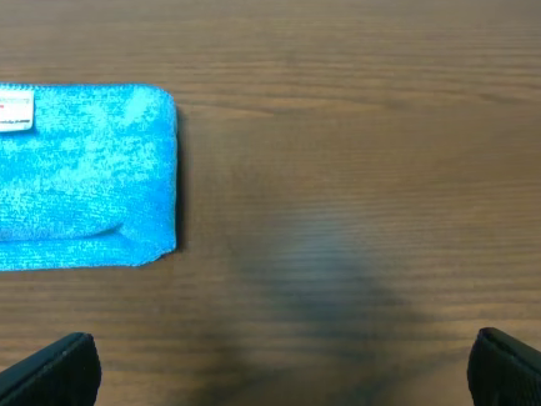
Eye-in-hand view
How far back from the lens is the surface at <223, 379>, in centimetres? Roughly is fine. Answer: 19 centimeters
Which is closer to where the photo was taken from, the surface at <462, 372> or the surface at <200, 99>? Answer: the surface at <462, 372>
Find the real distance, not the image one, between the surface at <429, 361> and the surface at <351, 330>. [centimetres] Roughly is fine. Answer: 4 centimeters
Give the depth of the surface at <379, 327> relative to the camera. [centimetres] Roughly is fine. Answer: 21 centimeters
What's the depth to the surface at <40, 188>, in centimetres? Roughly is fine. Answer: 22 centimeters
